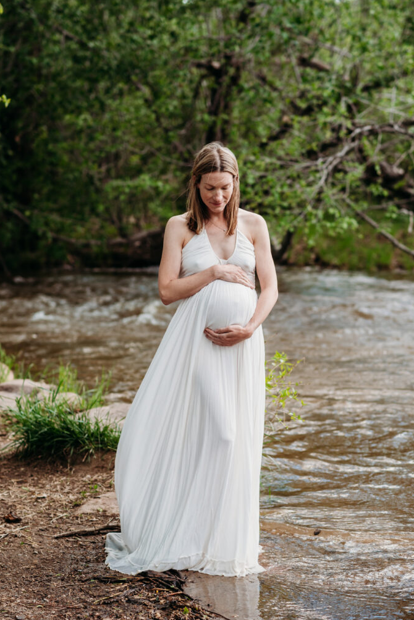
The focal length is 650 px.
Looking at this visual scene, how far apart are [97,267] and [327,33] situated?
9986 millimetres

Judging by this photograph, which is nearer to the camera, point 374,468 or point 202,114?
point 374,468

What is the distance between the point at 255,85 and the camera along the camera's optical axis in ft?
45.4

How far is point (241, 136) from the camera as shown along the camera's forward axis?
665 inches

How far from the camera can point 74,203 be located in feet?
62.4

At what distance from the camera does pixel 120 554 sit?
3.73 m

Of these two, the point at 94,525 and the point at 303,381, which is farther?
the point at 303,381

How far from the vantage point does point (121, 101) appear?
15.5m

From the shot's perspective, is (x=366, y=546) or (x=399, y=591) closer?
(x=399, y=591)

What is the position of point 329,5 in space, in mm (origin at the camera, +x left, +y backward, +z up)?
(-2357, -12566, 5843)

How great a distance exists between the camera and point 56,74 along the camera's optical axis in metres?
16.8

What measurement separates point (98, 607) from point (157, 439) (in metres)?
0.93

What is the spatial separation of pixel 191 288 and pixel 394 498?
2436mm

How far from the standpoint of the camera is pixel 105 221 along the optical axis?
66.8 ft

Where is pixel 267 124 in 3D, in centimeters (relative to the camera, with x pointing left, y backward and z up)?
(-133, -1424, 404)

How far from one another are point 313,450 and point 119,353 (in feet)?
15.5

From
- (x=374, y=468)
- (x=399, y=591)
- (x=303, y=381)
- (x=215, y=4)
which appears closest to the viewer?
(x=399, y=591)

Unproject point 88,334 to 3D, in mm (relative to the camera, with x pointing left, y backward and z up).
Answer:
(2117, -11699, -431)

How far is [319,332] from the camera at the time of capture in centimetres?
1154

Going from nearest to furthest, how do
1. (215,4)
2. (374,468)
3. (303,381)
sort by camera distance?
(374,468) → (303,381) → (215,4)

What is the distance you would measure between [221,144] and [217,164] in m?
0.37

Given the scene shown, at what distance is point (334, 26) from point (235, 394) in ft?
43.9

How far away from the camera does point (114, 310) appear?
45.7 feet
